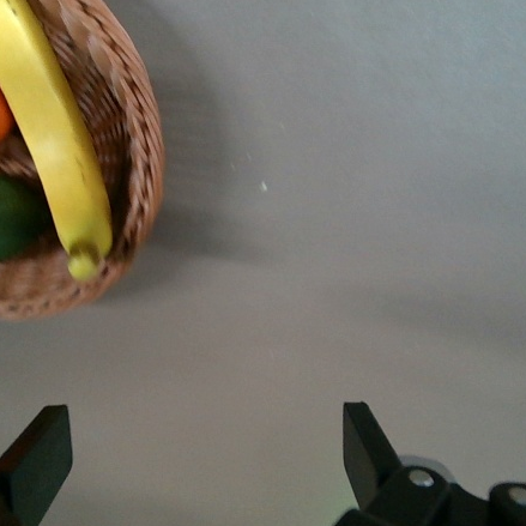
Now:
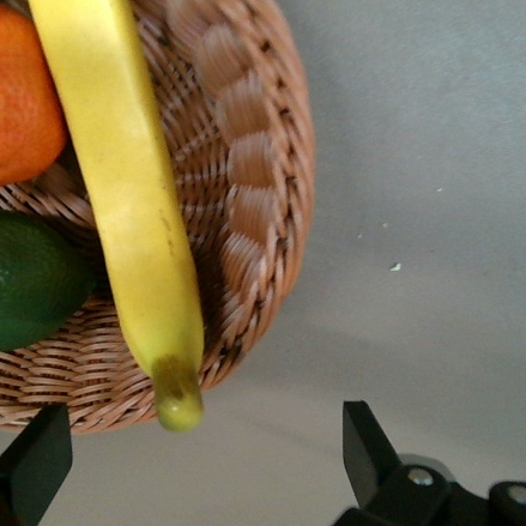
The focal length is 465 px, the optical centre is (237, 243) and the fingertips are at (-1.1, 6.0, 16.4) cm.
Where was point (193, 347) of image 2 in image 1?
[101, 240]
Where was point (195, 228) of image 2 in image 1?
[112, 171]
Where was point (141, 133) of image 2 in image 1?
[57, 106]
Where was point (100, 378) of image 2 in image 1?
[59, 280]
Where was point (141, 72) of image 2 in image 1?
[52, 67]
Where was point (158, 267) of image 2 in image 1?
[75, 191]
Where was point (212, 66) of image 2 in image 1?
[100, 60]
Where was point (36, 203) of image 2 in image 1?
[5, 166]
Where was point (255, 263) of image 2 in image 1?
[136, 184]
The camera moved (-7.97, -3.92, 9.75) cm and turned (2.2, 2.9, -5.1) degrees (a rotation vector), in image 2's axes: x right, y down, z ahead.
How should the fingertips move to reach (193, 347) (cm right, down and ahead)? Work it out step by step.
In image 1: (101, 240)
Lens distortion: small
With the camera's turn undone = (101, 240) rotated by (-2.2, -2.9, 5.1) degrees = (75, 245)
Shift in x = 75 − 193 = -118 px
Pixels from centre = 75 − 237 = -162 px
Depth = (focal length × move right − pixels from centre × move ahead) / shift = (465 × (-7.97) − (-162) × 9.75) / (-118) = (-3706.05 − (-1579.5)) / (-118) = -2126.55 / (-118) = 18.0 cm
Right of the camera = (x − centre x) × depth / focal length = (193 − 237) × 18.0 / 465 = -1.7 cm
Down from the camera = (y − centre y) × depth / focal length = (347 − 243) × 18.0 / 465 = 4.0 cm
Offset = (right, down, depth) − fingertips = (-1.7, 4.0, 18.0) − (-1.1, 6.0, 16.4) = (-0.6, -2.0, 1.6) cm
Between the fingers? no
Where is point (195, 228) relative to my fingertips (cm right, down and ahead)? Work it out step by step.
In image 1: (112, 171)
Lens distortion: small
With the camera's turn undone = (112, 171) rotated by (-2.2, -2.9, 5.1) degrees = (93, 176)
Shift in x = 93 − 195 = -102 px
Pixels from centre = 93 − 237 = -144 px
Depth = (focal length × move right − pixels from centre × move ahead) / shift = (465 × (-7.97) − (-144) × 9.75) / (-102) = (-3706.05 − (-1404)) / (-102) = -2302.05 / (-102) = 22.6 cm
Right of the camera = (x − centre x) × depth / focal length = (195 − 237) × 22.6 / 465 = -2.0 cm
Down from the camera = (y − centre y) × depth / focal length = (228 − 243) × 22.6 / 465 = -0.7 cm
Offset = (right, down, depth) − fingertips = (-2.0, -0.7, 22.6) − (-1.1, 6.0, 16.4) = (-0.9, -6.7, 6.2) cm
Between the fingers? no
